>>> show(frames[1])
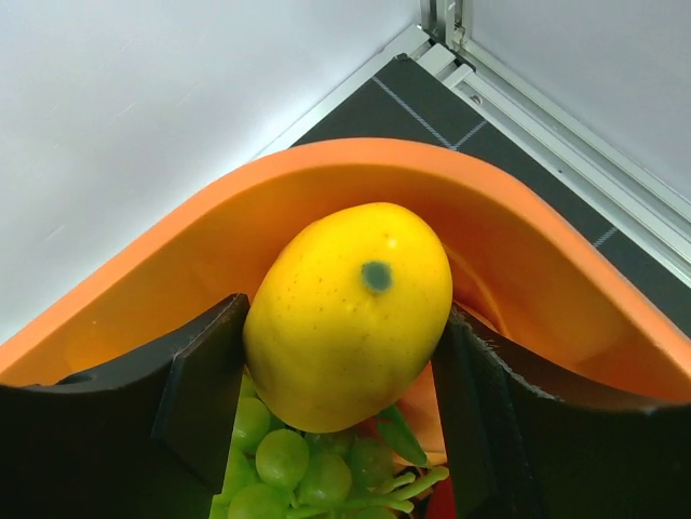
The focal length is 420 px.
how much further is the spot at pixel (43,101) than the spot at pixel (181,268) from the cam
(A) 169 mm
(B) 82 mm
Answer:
B
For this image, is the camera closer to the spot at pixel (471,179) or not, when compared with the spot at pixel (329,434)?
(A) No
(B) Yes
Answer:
B
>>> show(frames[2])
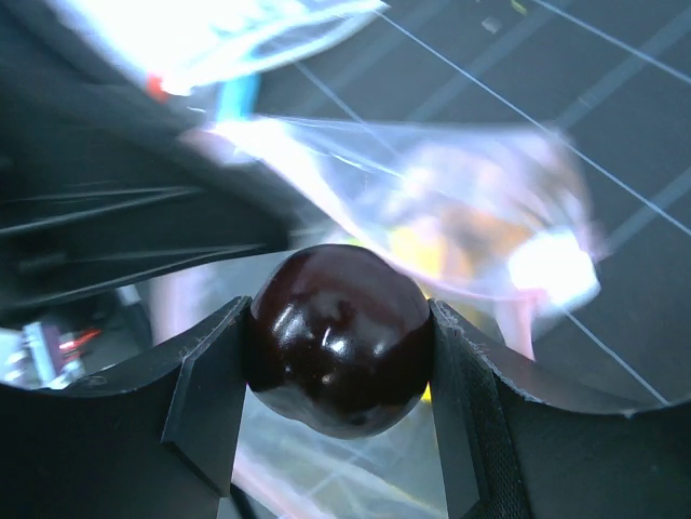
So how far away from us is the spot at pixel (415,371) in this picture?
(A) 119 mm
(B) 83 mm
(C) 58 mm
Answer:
B
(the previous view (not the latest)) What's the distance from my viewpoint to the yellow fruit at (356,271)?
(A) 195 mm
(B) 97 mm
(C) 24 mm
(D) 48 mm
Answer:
B
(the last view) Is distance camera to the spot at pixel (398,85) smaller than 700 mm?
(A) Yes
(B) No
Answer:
A
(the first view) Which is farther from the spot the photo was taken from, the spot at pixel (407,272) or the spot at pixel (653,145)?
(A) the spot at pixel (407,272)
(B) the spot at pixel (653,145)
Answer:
B
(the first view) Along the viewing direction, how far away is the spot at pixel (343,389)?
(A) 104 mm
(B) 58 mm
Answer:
A
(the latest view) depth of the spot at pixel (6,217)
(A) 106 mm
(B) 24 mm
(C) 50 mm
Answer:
A
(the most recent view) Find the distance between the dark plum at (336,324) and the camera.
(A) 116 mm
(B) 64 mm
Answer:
A
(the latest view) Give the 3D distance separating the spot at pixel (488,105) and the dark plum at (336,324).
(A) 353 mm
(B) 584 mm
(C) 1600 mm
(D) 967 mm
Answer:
A
